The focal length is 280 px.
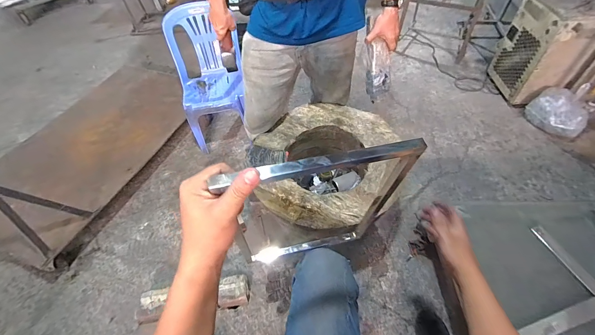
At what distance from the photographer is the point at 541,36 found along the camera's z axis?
4.474 feet

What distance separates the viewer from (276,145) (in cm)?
105.1

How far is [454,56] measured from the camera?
2010 mm

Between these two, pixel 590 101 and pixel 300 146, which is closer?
pixel 300 146

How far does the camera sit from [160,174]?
1494mm

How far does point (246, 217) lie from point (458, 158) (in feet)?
3.598

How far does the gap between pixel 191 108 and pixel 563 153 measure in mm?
1832

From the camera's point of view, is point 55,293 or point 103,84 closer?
point 55,293

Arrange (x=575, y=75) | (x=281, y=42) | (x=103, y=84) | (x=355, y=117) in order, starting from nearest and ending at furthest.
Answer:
1. (x=281, y=42)
2. (x=355, y=117)
3. (x=575, y=75)
4. (x=103, y=84)

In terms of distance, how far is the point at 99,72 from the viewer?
2.179 m

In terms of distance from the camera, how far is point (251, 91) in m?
0.991

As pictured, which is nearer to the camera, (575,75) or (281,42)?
(281,42)

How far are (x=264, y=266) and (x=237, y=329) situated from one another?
9.33 inches

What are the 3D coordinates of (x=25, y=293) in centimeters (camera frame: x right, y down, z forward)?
(-109.7, 50.8, 114.3)

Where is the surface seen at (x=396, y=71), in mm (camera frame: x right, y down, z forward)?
(670, -651, 1913)

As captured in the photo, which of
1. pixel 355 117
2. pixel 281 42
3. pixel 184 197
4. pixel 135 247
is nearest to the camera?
pixel 184 197

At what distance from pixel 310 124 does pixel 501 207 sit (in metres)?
0.740

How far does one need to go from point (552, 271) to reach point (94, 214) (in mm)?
1641

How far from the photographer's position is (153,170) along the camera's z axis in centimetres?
149.5

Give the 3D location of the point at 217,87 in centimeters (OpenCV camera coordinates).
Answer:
(-41.5, -41.3, 146.1)

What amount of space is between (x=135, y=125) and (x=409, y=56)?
1.827 metres

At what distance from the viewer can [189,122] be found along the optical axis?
1.396 metres

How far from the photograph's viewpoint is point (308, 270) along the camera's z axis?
1.916 feet
